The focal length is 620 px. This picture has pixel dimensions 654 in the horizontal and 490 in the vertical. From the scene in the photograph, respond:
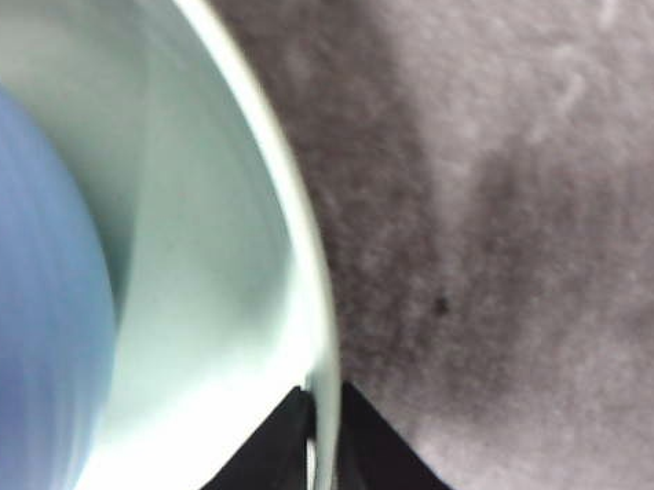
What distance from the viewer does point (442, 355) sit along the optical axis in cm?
11.8

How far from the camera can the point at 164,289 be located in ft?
0.448

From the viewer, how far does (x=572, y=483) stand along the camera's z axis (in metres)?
0.112

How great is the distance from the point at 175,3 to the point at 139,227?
4.7 cm

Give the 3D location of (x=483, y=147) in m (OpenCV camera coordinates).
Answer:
(0.027, -0.017, 0.109)

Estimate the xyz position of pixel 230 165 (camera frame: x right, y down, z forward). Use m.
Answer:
(-0.019, -0.016, 0.124)

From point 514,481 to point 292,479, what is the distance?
0.159ft

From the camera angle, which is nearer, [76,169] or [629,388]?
[629,388]

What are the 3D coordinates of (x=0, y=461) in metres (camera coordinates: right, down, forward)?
(-0.047, 0.031, 0.089)

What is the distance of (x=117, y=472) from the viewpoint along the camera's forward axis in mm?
147

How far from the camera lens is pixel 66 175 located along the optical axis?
12.5cm

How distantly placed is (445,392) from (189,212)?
64 mm

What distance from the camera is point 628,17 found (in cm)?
9.7

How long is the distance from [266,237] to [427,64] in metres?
0.045

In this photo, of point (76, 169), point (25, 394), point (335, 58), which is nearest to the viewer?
point (25, 394)

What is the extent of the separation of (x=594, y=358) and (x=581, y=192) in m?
0.029

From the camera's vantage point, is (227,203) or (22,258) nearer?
(22,258)

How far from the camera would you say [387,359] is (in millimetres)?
123

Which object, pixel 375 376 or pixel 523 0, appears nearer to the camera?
pixel 523 0

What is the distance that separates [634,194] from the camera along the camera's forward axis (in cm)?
10.1

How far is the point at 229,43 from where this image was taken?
11.5 cm

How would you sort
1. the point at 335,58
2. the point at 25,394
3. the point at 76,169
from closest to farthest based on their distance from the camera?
the point at 25,394 < the point at 335,58 < the point at 76,169

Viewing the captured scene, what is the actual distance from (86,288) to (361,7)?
72 millimetres
